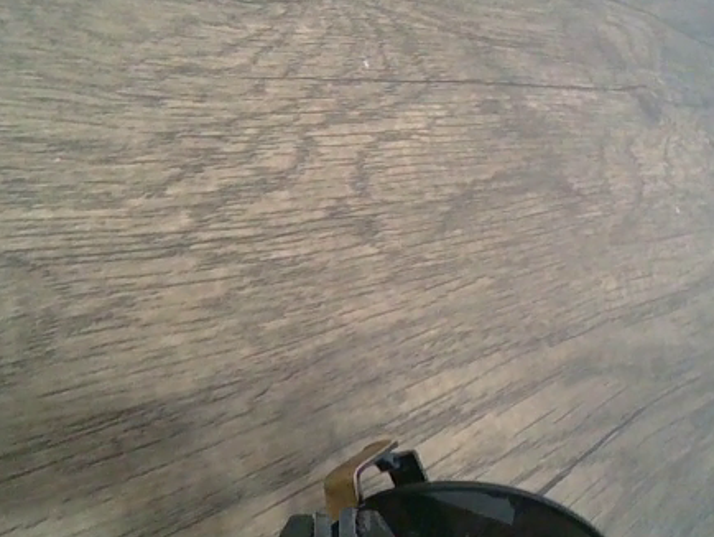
Query: The spot at pixel x=563, y=298 is how far from the camera? Report lengths in centimetres. Return JSON.
Result: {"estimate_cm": 19.3}
Query: Tell me how far into the scene the spot at pixel x=114, y=22 sits, measured from the camera. Report lengths in centimetres. Return JSON.
Result: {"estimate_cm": 12.6}
Query: Distance from the spot at pixel x=63, y=121 to the spot at pixel x=64, y=430? Report lengths in centimetres. Return JSON.
Result: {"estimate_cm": 5.4}
Query: How far away from the viewer does the spot at pixel x=64, y=430 sit? Report lengths in centimetres. Return JSON.
Result: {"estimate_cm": 9.5}
Query: What's the distance from my viewpoint to the spot at pixel x=598, y=42? Report lengths in centimetres. Return JSON.
Result: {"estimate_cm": 26.8}
